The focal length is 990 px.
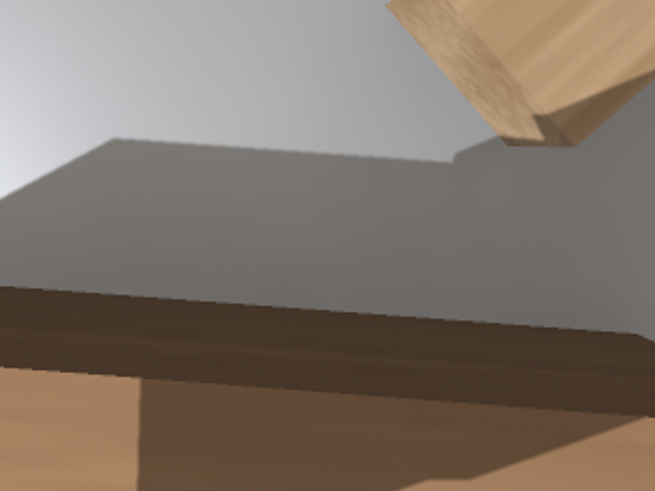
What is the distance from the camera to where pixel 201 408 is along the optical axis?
13.4 centimetres

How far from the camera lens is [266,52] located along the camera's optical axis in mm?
198

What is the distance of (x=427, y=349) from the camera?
173 mm

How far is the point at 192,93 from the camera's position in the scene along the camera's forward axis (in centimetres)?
19.7

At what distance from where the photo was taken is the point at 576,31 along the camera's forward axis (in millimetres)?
166

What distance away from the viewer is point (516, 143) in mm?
198

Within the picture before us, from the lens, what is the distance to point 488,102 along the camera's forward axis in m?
0.192

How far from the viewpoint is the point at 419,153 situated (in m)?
0.203

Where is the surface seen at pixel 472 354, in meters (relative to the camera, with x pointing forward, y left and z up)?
(0.173, -0.024, -0.018)

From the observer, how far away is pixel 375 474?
0.450ft
